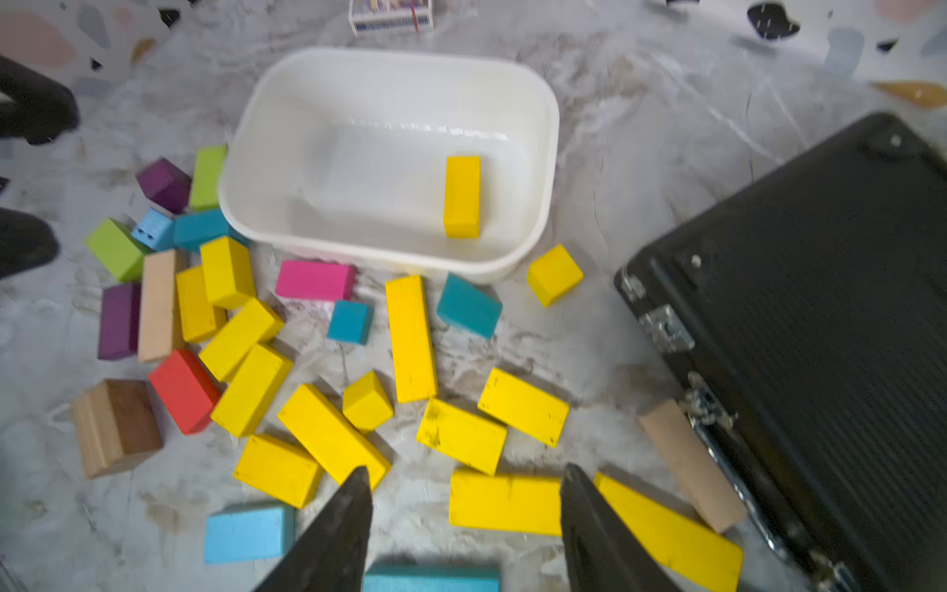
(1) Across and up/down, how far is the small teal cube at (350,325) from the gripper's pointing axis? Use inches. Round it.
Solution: The alignment correction needed for the small teal cube at (350,325) in the end effector's frame is 4 in to the left and 2 in down.
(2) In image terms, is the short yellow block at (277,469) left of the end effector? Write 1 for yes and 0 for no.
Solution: 1
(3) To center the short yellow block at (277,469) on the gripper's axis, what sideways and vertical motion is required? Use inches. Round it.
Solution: You'd move 5 in to the left and 5 in down.
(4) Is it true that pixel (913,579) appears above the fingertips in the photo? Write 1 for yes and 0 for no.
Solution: 0.
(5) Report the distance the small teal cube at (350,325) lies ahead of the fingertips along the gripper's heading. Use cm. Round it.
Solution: I'd say 17 cm.
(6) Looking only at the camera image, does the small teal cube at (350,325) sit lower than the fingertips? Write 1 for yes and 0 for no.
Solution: 0.
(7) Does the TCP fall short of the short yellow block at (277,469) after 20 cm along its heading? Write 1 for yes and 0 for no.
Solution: 0
